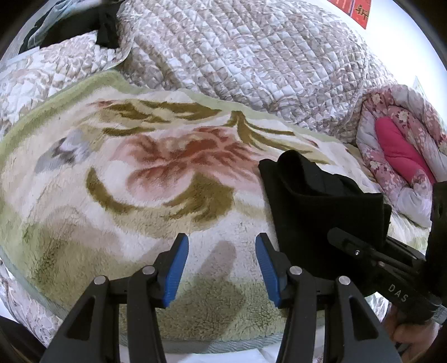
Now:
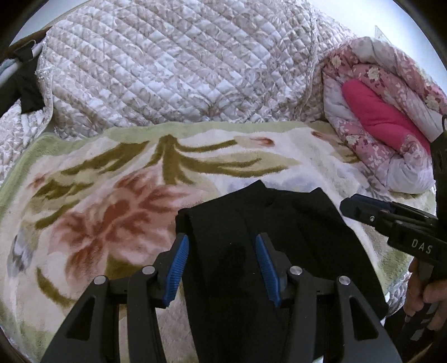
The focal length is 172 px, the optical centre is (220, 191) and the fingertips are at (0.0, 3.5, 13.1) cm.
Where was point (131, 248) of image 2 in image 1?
[222, 173]
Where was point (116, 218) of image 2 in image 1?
[203, 149]
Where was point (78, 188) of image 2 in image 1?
[155, 120]
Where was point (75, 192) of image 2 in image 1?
[152, 122]
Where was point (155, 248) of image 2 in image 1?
[244, 179]
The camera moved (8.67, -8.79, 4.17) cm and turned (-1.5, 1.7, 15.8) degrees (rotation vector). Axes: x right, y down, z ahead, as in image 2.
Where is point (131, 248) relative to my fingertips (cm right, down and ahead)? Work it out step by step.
In image 1: (222, 173)
Lens distortion: too large to triangulate
Depth by eye: about 16.3 cm
Right of the camera: about -9.8 cm
Down from the camera: about 6.2 cm
Offset = (right, down, depth) - fingertips = (-9.8, 6.2, 16.3) - (0.0, 3.5, 13.1) = (-9.8, 2.7, 3.2) cm
Is that point where the fingertips would close? no
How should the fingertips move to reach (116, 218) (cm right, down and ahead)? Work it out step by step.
In image 1: (203, 149)
Lens distortion: too large to triangulate
Depth by eye: about 18.7 cm
Right of the camera: about -13.3 cm
Down from the camera: about 3.4 cm
Offset = (right, down, depth) - fingertips = (-13.3, 3.4, 18.7) - (0.0, 3.5, 13.1) = (-13.3, -0.1, 5.6) cm
Is that point where the fingertips would close? no
